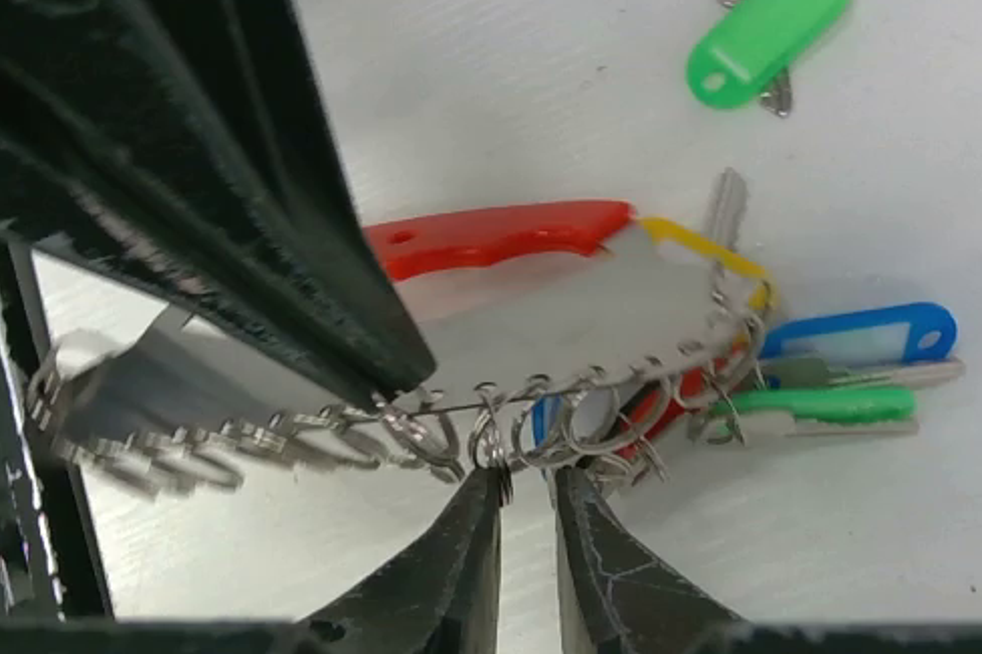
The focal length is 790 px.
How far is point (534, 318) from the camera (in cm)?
15.6
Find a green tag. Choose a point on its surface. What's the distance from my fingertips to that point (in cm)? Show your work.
Where the fingertips would meet: at (529, 482), depth ≈ 14.9 cm
Green tag: at (795, 3), depth ≈ 19.9 cm
Forward = object depth − fingertip depth = 19.9 − 14.9 = 5.0 cm
Right of the fingertips ≈ 6.7 cm
Down from the fingertips ≈ -11.6 cm
Straight-line distance = √(forward² + right² + down²) = √(5.0² + 6.7² + (-11.6)²) = 14.3 cm
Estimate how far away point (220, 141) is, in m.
0.093
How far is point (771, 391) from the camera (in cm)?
18.4
